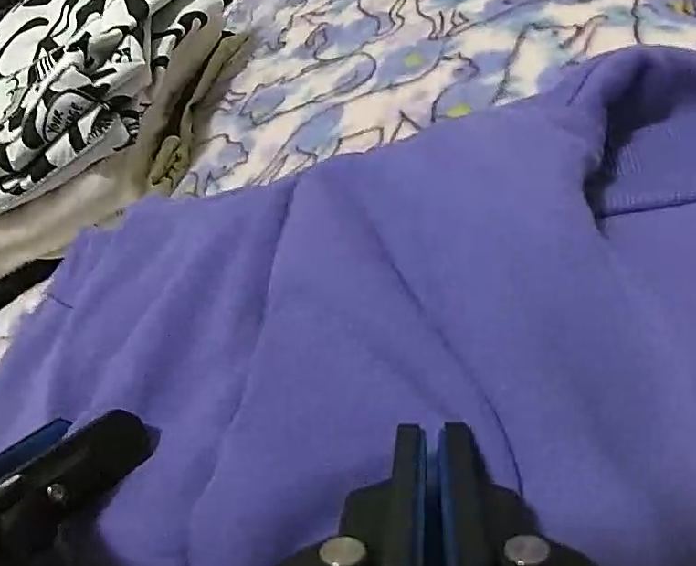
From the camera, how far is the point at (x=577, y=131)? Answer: From where the picture was taken, the point at (x=577, y=131) is about 157 mm away.
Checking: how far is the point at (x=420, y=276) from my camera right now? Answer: Along the camera's viewing axis, the point at (x=420, y=276) is 154 mm out.
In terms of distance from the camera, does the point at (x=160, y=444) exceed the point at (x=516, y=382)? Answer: yep
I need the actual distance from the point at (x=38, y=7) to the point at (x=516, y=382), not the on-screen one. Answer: From the point at (x=38, y=7) to the point at (x=516, y=382) it is 595 mm.
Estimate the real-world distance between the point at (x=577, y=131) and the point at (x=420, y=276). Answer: The direct distance between the point at (x=577, y=131) and the point at (x=420, y=276) works out to 67 mm.
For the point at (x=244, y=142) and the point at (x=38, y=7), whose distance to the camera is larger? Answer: Of the point at (x=244, y=142) and the point at (x=38, y=7), the camera is farther from the point at (x=38, y=7).
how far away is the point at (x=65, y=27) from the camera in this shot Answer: The camera is separated from the point at (x=65, y=27) by 424 mm.
